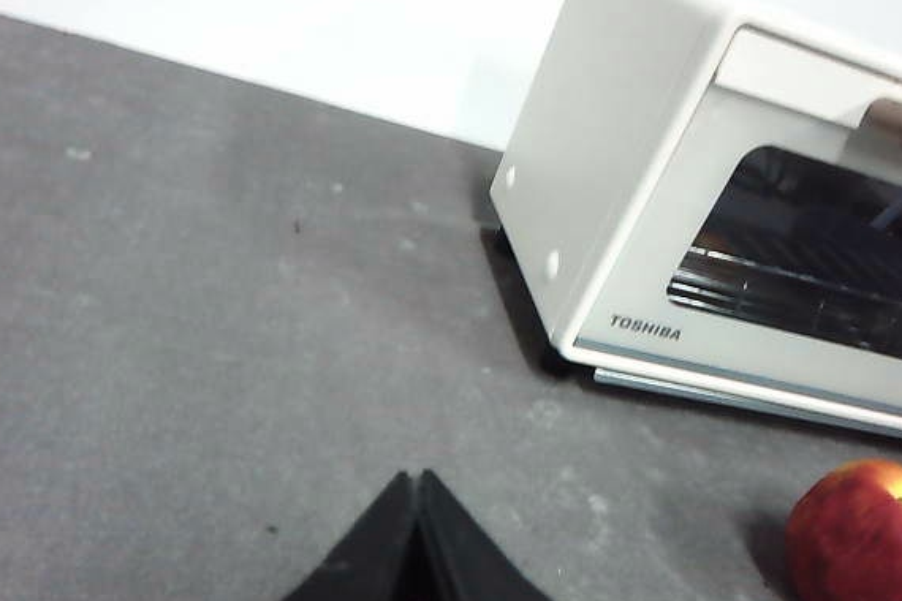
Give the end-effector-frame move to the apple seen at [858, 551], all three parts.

Measured from the fingertips in the gripper frame, the apple seen at [858, 551] lies 173 millimeters to the right, 116 millimeters down and 130 millimeters forward.

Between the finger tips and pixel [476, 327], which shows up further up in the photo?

Pixel [476, 327] is further up in the photo.

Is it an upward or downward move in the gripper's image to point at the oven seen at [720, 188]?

In image space, the end effector points at the oven seen at [720, 188] after moving up.

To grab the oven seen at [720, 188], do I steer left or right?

To line up with the oven seen at [720, 188], the gripper must shift right.

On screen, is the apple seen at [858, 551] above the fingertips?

No.

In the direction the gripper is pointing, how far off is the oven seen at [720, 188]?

To be level with the oven seen at [720, 188], the gripper must still advance 227 millimeters.

